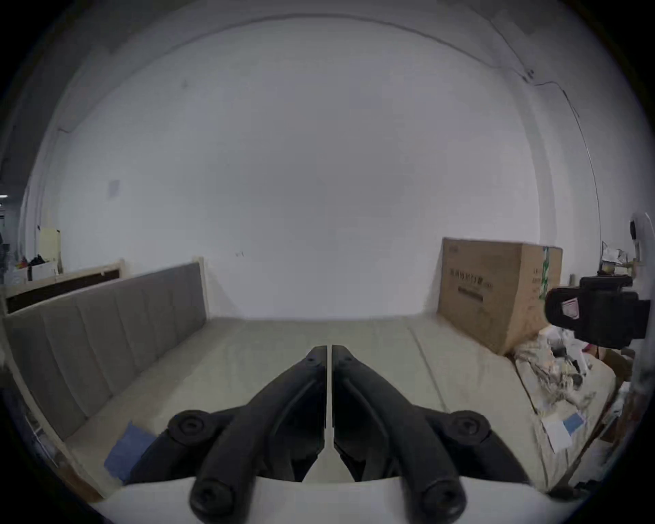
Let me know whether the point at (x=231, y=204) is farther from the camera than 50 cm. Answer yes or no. Yes.
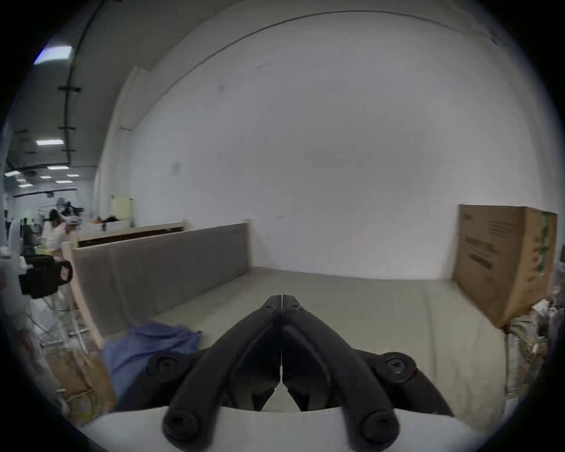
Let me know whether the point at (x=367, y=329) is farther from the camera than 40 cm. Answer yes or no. Yes.
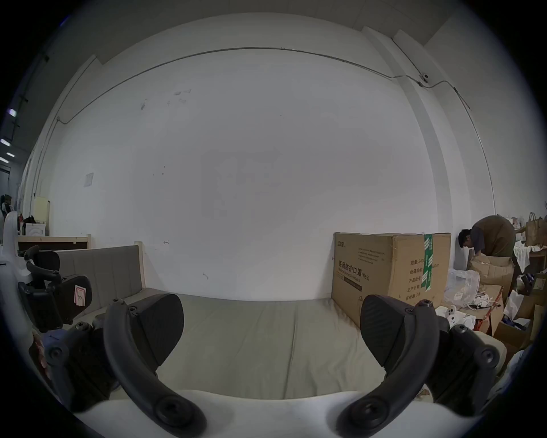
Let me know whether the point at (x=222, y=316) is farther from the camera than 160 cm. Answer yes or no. No.
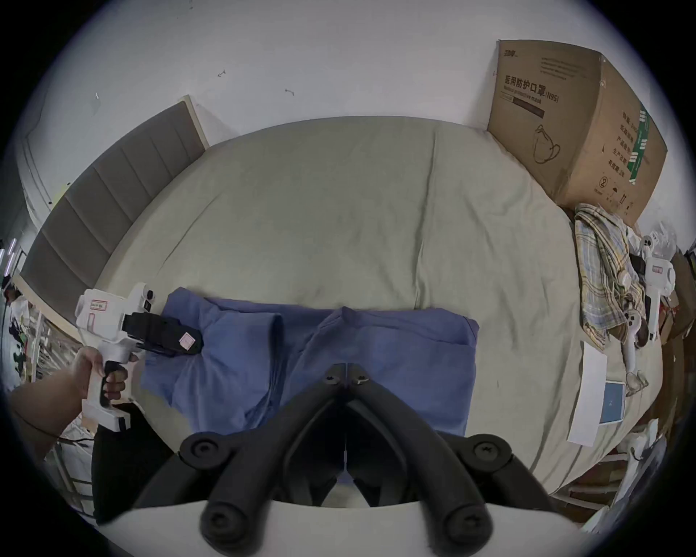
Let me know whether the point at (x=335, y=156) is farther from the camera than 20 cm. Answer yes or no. Yes.
